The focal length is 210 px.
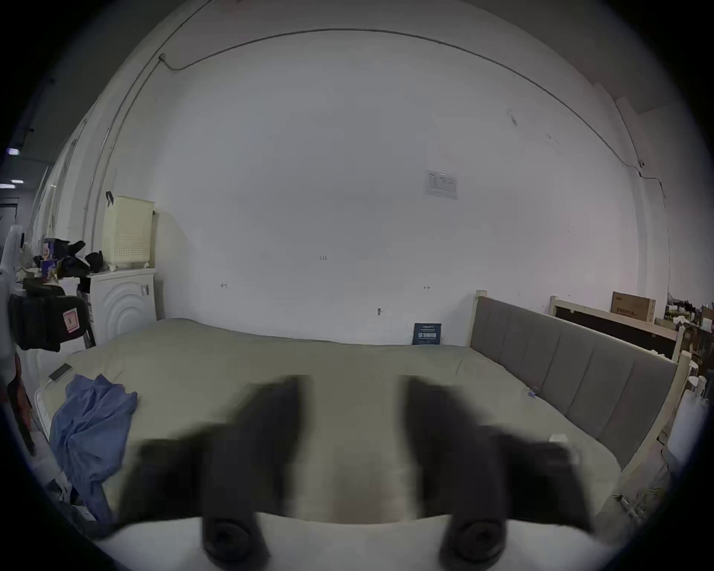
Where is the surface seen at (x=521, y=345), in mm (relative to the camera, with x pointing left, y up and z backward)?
(-684, -250, -686)

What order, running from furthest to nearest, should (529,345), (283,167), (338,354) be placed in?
(283,167) > (338,354) > (529,345)

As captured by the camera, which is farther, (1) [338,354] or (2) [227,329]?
(2) [227,329]

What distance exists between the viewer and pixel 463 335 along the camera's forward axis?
122.1cm

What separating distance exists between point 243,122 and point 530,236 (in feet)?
7.233

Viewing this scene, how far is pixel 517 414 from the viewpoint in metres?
0.461

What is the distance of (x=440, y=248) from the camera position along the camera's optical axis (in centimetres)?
116.8

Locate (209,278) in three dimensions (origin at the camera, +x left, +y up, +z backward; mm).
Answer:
(956, 45, -1161)

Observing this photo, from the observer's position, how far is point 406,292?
1191mm

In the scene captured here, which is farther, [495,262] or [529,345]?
[495,262]

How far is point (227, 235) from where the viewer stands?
1.139 metres

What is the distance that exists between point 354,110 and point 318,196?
66.2 cm

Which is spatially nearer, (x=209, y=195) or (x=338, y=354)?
(x=338, y=354)

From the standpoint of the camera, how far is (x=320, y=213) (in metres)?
1.140

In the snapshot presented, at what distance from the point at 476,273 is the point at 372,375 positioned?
0.900m

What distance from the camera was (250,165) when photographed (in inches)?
43.18

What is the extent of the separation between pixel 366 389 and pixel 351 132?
53.90 inches

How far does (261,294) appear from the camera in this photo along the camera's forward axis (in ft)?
3.860

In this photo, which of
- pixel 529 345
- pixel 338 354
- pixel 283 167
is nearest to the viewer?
pixel 529 345

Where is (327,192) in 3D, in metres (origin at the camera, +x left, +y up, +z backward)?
(0.167, 0.533, -1.127)

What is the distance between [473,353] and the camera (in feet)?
3.281

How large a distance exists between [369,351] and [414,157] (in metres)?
1.153

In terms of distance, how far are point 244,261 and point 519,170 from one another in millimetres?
2001
